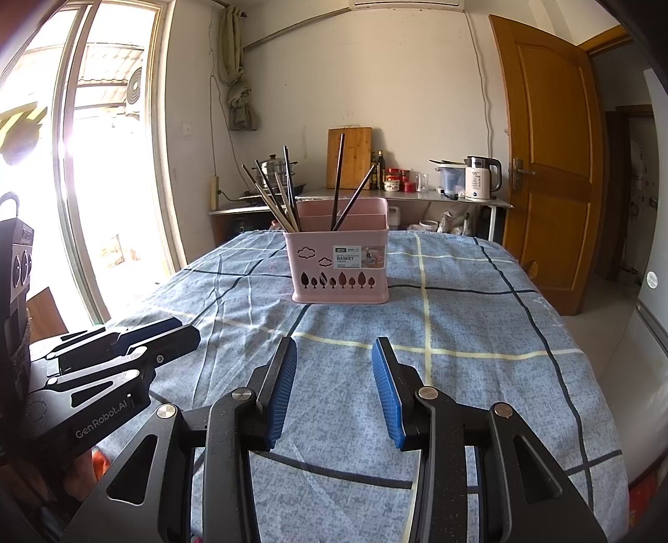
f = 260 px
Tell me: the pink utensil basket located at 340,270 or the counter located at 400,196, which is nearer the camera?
Closer: the pink utensil basket
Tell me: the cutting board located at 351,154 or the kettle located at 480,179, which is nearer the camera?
Closer: the kettle
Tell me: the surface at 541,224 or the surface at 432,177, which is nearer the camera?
Closer: the surface at 541,224
